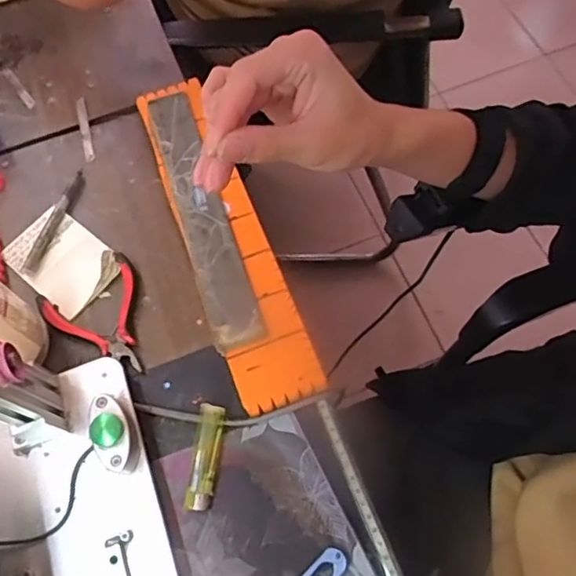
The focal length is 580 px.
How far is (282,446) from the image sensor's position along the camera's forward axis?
0.460 metres

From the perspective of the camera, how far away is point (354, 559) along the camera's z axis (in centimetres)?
42.2

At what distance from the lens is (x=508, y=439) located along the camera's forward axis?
45.8 cm

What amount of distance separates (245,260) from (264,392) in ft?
0.395

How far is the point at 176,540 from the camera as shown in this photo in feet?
1.411

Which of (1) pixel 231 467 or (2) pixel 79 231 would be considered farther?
(2) pixel 79 231

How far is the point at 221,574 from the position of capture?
0.423 meters

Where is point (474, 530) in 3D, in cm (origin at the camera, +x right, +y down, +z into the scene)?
(17.2, 22.4, 53.5)

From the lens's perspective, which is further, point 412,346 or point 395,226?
point 412,346

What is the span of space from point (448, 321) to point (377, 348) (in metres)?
0.155

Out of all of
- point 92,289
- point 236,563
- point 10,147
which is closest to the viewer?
point 236,563

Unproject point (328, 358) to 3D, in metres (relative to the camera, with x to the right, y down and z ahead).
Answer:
(0.090, 0.156, 1.284)

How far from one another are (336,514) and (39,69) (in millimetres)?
546

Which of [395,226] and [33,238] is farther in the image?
[33,238]

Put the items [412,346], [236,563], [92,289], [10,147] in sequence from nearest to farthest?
[236,563]
[92,289]
[10,147]
[412,346]

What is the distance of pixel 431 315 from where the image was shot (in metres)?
1.200

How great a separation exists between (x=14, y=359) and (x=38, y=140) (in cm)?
33.2

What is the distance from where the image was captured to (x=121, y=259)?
526 mm

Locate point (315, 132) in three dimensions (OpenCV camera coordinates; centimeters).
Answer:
(1.5, -8.6, 31.9)

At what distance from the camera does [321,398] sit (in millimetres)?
470

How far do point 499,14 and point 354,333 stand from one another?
0.885 metres

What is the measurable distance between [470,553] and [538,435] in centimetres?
17.3

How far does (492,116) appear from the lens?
1.372 ft
